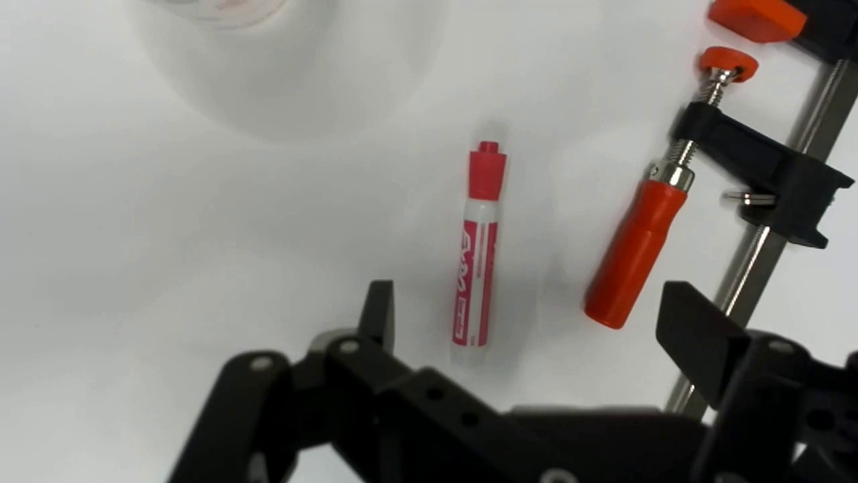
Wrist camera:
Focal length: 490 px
What length does the marker at <486, 165> have?

0.120 m

How long is it, the red handle at <641, 235>?

0.081 m

What's the grasp width for the marker at <486, 165>?

0.017 m

